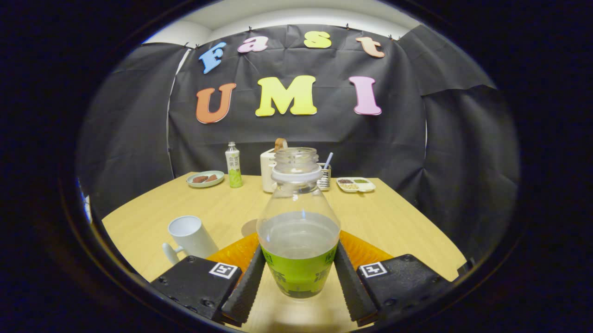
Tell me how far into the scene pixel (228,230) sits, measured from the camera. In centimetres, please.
Roughly 31 centimetres
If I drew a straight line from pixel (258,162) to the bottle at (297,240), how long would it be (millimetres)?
Roughly 765 millimetres
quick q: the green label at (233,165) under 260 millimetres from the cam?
Nope
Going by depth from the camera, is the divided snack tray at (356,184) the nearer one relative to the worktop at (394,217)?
Nope
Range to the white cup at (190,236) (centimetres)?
Roughly 17 centimetres
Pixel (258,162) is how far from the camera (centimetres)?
Roughly 81 centimetres
